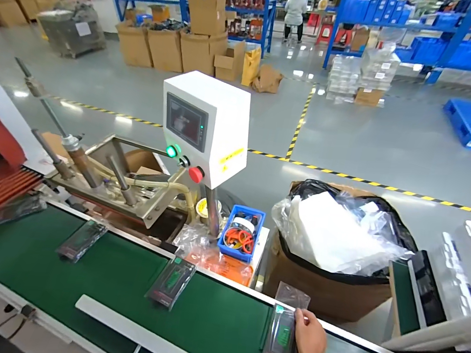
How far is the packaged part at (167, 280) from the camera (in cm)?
67.0
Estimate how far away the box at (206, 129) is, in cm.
52.5
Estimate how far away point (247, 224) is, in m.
0.824
